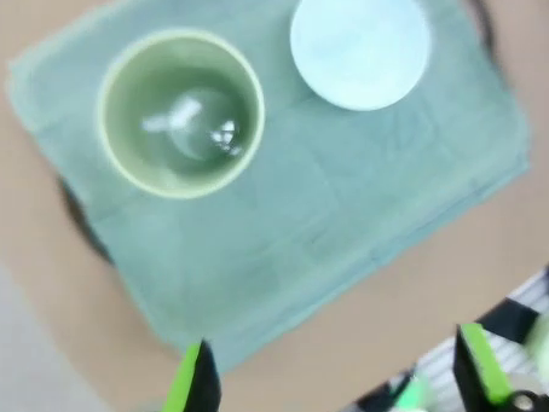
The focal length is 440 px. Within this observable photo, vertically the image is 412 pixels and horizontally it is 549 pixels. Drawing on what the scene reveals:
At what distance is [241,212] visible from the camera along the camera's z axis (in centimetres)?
38.6

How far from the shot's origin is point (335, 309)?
1.366 ft

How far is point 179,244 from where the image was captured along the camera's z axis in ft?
1.250

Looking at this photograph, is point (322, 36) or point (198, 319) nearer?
point (322, 36)

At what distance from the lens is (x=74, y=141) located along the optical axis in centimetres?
35.6

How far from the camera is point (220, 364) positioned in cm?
40.4

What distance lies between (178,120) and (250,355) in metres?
0.232

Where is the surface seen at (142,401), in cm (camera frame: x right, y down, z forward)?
(-13.9, 19.9, 40.4)

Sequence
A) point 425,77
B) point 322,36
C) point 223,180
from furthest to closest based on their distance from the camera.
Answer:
point 425,77 → point 322,36 → point 223,180

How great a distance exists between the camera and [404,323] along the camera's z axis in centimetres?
42.9

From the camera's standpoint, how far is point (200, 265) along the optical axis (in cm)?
38.6

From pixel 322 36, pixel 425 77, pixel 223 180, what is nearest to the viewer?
pixel 223 180

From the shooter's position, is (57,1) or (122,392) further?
(122,392)

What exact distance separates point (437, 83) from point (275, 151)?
0.546 feet

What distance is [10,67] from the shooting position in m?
0.344

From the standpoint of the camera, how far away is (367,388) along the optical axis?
1.434 feet

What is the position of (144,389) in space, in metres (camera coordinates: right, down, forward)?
(-0.134, 0.184, 0.403)

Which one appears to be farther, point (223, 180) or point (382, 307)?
point (382, 307)

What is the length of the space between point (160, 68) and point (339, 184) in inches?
7.69

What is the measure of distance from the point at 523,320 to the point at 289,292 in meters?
0.452

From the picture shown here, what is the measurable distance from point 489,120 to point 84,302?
0.427 meters

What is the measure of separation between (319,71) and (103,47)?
7.46 inches

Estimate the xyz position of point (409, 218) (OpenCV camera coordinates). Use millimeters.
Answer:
(126, 11, 396)
